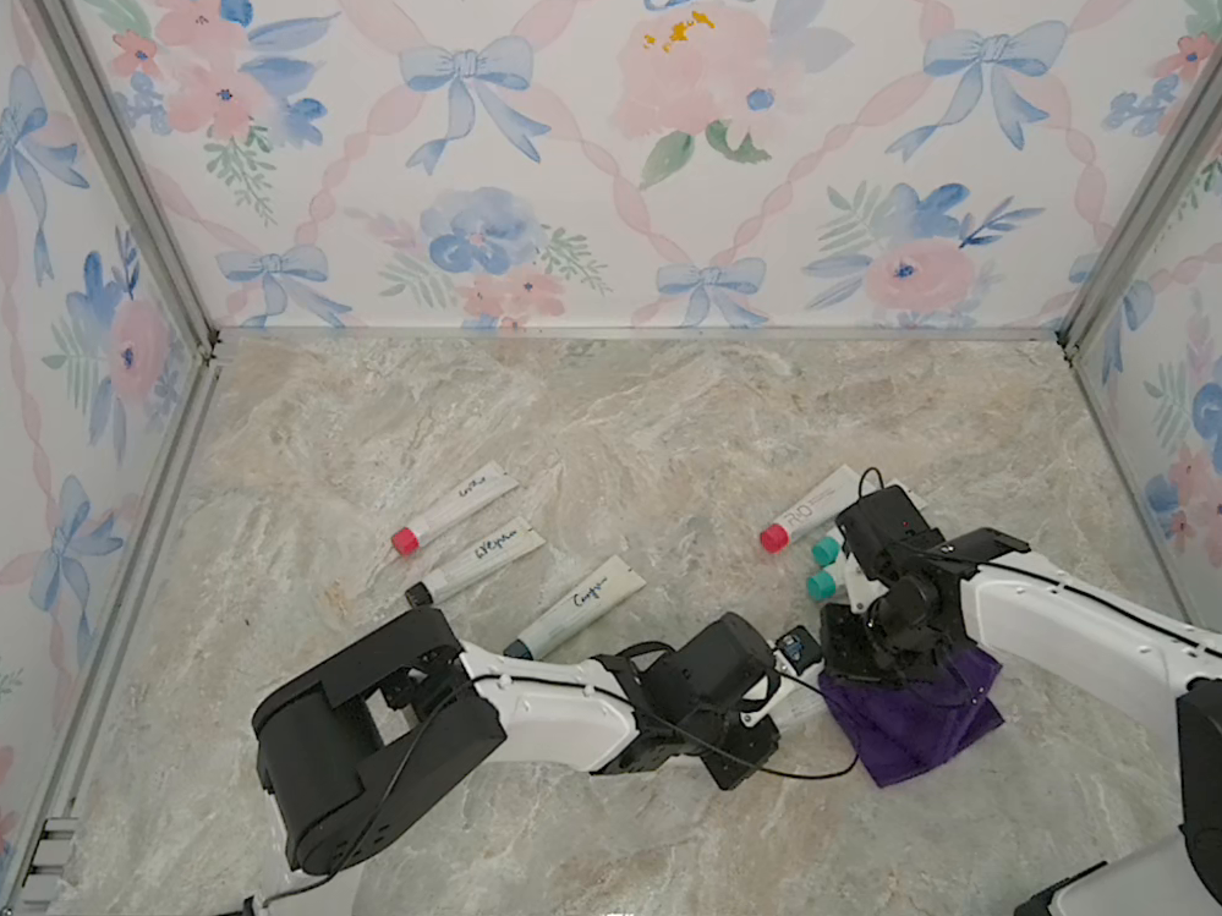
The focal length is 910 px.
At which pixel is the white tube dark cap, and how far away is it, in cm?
(503, 547), 101.3 cm
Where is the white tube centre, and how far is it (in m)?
(614, 583), 0.989 m
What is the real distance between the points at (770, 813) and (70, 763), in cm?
68.5
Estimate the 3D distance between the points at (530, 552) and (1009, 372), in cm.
67.8
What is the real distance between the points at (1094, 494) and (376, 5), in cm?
96.5
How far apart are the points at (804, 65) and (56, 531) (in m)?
0.92
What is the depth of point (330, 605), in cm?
98.5
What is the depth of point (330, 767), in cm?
48.7
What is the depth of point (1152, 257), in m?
1.11
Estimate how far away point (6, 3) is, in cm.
86.8
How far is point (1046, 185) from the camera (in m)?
1.09
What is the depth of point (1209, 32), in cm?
94.3
